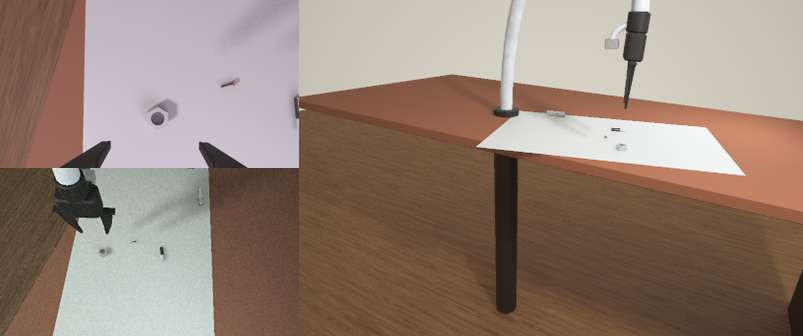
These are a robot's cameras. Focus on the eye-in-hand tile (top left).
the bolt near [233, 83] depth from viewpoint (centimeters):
24.8
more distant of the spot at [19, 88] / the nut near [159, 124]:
spot at [19, 88]
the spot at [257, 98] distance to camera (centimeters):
25.4
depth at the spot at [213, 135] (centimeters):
25.7
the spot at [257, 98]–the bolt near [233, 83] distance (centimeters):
4.0
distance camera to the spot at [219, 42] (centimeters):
25.1
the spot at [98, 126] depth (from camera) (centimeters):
25.9
